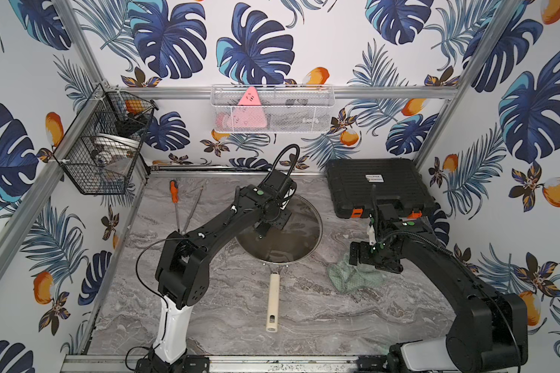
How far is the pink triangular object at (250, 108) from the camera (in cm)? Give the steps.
Edge pixels: (250, 87), (250, 128)
Real size ≈ 13.1 cm
Size in pixels = 128 - 87 = 41 px
Focal length ≈ 280 px
Distance from the camera = focal length * real size / size in pixels = 280 * 13.1 / 41 = 89.5 cm
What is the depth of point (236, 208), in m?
0.615
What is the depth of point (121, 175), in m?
0.746
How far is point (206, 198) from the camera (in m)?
1.160
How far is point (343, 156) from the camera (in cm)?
121.6
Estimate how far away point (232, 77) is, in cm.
92.2
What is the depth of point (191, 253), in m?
0.550
